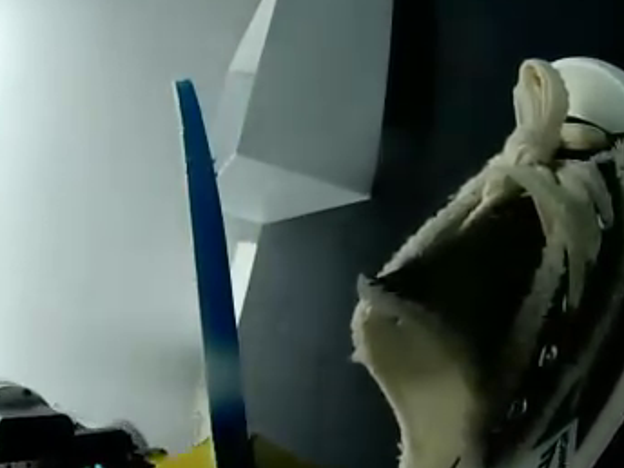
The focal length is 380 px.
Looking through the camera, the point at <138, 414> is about 1.45 meters away.
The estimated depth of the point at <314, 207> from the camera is 0.49 meters.
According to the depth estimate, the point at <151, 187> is 1.48 meters from the camera.
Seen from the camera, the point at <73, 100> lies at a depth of 1.35 meters.
